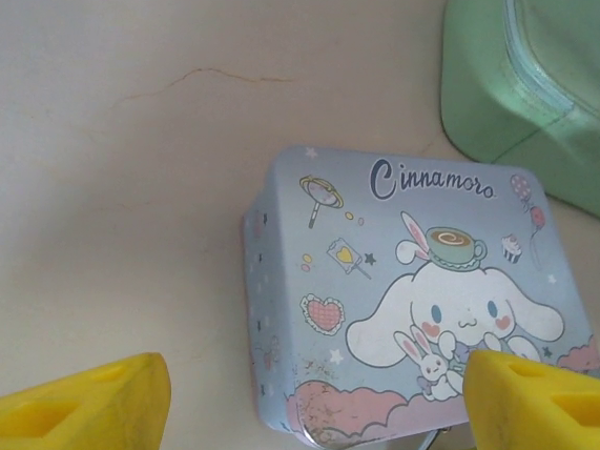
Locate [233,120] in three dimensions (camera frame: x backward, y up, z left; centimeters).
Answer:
(-27.6, 7.0, 4.4)

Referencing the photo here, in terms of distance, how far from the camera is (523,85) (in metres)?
0.279

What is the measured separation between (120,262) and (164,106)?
104 mm

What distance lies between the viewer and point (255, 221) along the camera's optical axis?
21.6 cm

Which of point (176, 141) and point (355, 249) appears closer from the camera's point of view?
point (355, 249)

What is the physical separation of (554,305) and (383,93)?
8.09 inches

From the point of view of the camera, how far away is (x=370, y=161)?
0.675 ft

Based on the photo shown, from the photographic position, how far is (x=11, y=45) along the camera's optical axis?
0.241 metres

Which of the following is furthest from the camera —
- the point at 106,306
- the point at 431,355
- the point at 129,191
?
the point at 129,191

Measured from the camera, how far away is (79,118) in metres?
0.239

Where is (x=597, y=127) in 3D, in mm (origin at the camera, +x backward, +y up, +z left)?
(-286, 69, -213)

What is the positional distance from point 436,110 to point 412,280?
21.6cm

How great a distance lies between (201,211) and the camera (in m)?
0.245

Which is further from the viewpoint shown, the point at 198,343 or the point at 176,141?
the point at 176,141

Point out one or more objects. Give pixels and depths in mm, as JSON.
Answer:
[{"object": "blue cartoon tin", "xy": [414, 294], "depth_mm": 186}]

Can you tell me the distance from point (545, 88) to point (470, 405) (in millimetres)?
261

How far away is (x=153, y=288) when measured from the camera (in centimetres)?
22.0

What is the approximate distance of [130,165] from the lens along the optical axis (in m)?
0.240
